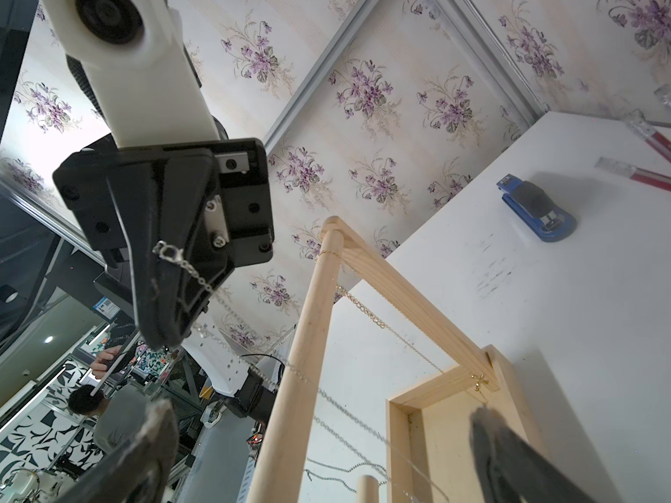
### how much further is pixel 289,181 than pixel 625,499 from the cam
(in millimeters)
548

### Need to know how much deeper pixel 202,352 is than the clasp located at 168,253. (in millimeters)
428

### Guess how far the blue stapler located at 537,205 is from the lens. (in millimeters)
383

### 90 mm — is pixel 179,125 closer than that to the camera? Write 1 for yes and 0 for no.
0

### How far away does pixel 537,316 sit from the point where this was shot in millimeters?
343

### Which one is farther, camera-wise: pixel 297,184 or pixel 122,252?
pixel 297,184

